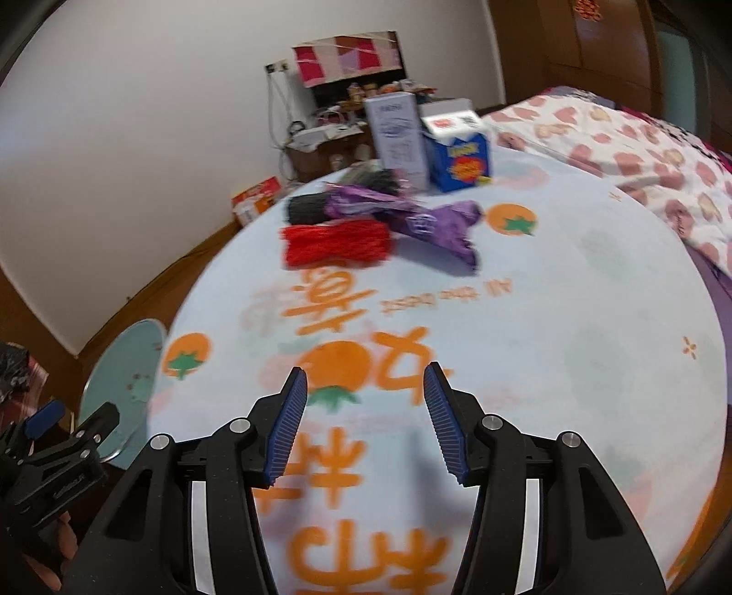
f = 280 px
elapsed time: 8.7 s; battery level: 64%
**If I'm looking through this camera, how far away is the blue carton at x=460, y=155? Give it in inches.**
Around 11.6 inches.

**How far away does the tall white box at x=398, y=137 sit from the point where this was shot? Give it in inches.**
Around 11.6 inches.

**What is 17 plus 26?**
17 plus 26 is 43.

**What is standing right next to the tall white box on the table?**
A blue and white carton is next to it.

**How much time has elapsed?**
The elapsed time is 8.7 s.

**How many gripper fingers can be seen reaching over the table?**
Two.

**i need the depth for the purple wrapper at x=429, y=219
Give it in inches.**
Around 8.8 inches.

**Of the printed tablecloth at x=549, y=320 and pixel x=400, y=486, which has the smaller depth?**
Pixel x=400, y=486.

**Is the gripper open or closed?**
It is open.

